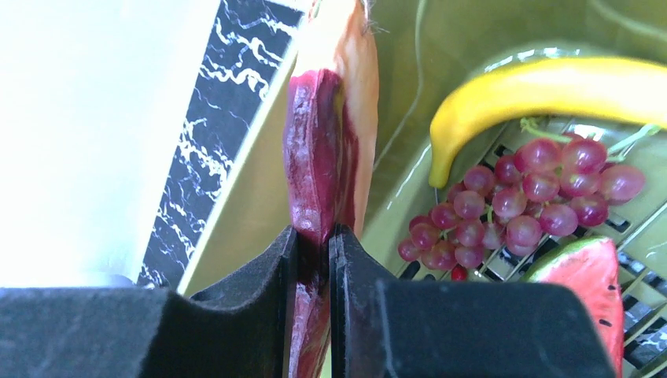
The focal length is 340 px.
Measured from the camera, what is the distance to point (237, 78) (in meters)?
0.467

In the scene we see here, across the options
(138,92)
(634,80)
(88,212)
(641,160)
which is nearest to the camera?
(634,80)

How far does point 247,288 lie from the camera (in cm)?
7.9

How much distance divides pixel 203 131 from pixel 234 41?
13.9 cm

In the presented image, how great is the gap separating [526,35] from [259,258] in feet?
0.680

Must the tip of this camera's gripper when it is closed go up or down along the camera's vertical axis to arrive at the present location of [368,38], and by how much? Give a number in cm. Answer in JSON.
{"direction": "up", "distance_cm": 7.4}

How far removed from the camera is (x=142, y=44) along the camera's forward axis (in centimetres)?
48.4

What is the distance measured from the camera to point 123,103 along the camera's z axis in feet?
1.661

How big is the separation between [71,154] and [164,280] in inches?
9.56

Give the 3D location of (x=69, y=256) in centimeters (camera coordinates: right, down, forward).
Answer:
(-44.6, 10.8, 56.9)

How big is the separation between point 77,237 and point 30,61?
0.282 m

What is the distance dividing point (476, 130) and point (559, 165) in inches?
2.36

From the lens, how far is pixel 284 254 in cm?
10.4

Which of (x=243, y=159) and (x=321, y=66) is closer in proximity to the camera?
(x=321, y=66)

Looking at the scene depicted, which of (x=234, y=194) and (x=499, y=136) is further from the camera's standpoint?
(x=499, y=136)

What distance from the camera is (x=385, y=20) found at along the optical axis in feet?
0.571

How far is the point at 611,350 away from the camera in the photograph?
0.593ft

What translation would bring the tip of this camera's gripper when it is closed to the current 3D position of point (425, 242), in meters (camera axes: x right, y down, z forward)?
(0.072, 0.018, 0.086)

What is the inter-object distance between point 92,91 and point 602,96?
0.571 metres

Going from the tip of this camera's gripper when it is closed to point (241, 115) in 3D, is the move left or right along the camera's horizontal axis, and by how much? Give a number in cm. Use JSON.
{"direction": "left", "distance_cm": 11.7}

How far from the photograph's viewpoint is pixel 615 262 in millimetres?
180

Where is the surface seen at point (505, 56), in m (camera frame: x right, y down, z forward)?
(0.113, -0.090, 0.223)

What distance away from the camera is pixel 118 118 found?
0.513 meters

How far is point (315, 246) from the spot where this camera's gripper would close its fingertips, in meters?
0.024

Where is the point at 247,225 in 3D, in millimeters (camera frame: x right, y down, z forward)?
(-53, 20, 211)

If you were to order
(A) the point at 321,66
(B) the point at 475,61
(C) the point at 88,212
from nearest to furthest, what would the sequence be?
(A) the point at 321,66
(B) the point at 475,61
(C) the point at 88,212

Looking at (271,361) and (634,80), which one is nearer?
(271,361)
